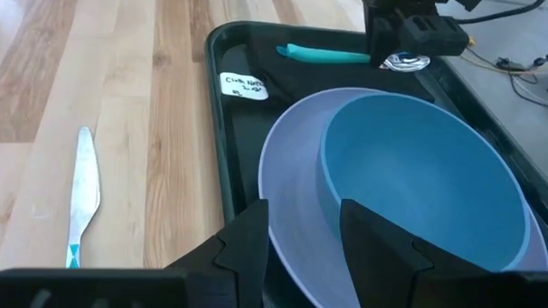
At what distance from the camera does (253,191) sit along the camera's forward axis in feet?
0.82

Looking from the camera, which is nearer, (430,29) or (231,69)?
(430,29)

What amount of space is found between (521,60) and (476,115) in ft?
10.22

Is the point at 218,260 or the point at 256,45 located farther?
the point at 256,45

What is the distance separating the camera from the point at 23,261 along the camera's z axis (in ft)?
0.62

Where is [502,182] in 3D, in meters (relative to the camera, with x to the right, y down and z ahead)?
(0.171, 0.021, 0.216)

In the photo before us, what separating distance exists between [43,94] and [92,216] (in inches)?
5.46

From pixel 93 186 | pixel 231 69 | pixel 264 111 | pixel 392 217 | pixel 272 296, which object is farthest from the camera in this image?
pixel 231 69

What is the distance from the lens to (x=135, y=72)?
312mm

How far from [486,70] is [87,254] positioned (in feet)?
9.84

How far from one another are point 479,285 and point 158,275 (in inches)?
1.77

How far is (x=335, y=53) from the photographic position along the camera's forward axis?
14.92 inches

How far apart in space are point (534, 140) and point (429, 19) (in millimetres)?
2331

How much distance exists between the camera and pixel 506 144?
34.6 cm

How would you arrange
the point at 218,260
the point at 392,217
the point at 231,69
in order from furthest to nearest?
the point at 231,69
the point at 392,217
the point at 218,260

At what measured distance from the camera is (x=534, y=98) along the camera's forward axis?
7.497 ft

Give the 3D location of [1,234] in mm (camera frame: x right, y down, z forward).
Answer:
(-182, 54, 195)

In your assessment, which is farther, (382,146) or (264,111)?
(264,111)

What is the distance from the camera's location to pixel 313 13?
481mm

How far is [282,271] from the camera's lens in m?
0.21

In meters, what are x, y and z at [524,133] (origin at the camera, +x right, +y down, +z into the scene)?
(1.716, -0.143, 1.984)

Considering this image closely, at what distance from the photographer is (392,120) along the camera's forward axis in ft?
0.83

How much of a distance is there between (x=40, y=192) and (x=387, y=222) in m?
0.24
